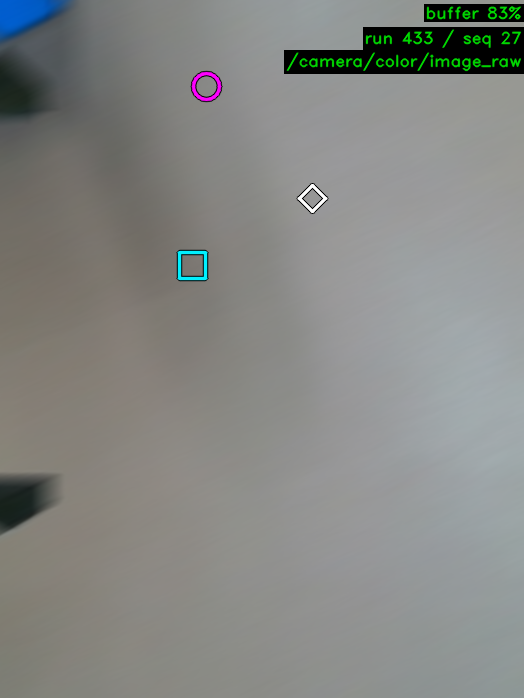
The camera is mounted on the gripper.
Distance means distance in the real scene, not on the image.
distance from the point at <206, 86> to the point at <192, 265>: 181 millimeters.
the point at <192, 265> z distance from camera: 621 millimeters.
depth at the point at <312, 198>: 593 millimeters.
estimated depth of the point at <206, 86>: 613 millimeters.
